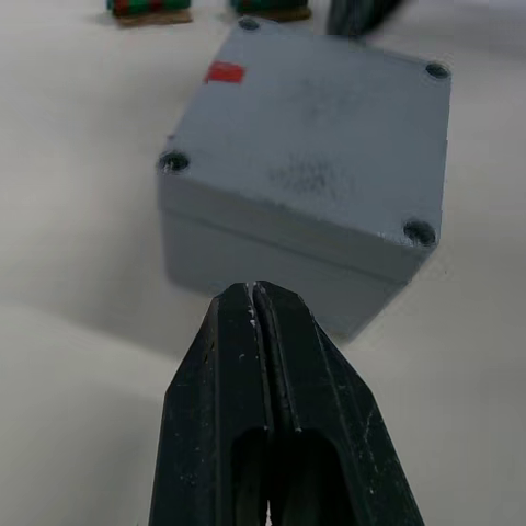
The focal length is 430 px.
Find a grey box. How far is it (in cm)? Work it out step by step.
Location: (301, 164)
Opposite edges: (168, 142), (440, 213)
Apparent span = √((440 − 168)² + (213 − 142)²) = 281 px
Real span ≈ 7.2 cm
Depth = focal length × real span ÷ apparent span = 430 × 7.2 ÷ 281 = 11.0 cm
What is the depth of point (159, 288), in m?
0.159
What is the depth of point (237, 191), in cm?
10.5
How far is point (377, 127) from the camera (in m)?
0.122
